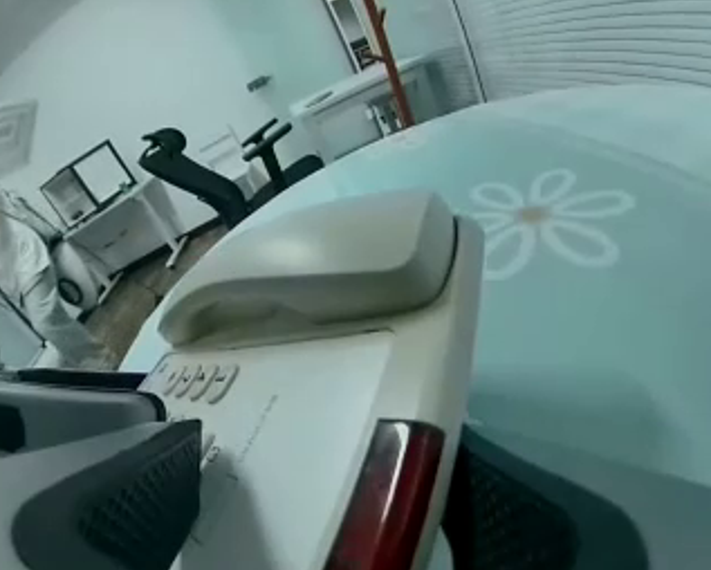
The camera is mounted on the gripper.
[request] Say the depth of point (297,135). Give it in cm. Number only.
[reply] 280.2
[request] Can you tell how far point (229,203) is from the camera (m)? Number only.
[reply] 1.607
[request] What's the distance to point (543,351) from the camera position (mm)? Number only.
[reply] 184
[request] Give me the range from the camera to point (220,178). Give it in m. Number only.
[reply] 1.684
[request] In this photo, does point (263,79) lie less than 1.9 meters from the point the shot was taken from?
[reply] No
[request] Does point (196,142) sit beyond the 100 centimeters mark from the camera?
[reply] Yes
